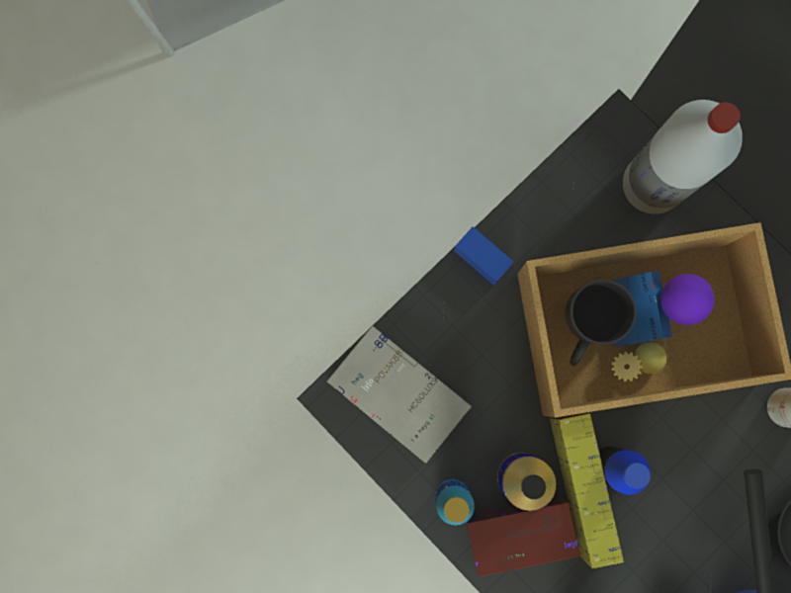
Estimate depth: the bottle at column 683, row 155. [centimeters] No need to be exact. 104 centimeters
Give the depth of the gear at column 623, row 371 relative to the camera. [centimeters] No need to be exact. 122 centimeters
Distance of the bottle at column 683, row 155 relative to the surface at column 286, row 582, in centimeters? No need to be exact. 126 centimeters
what is distance between the gear at column 623, row 371 and the ball at column 687, row 299
[centimeters] No need to be exact. 13 centimeters
For this image, is the camera closer to the mug at column 599, row 315 or not, when compared with the surface at column 70, row 65? (yes/no) Yes
Need depth of the ball at column 687, row 299 from the camera. [centimeters] No need to be exact. 116 centimeters
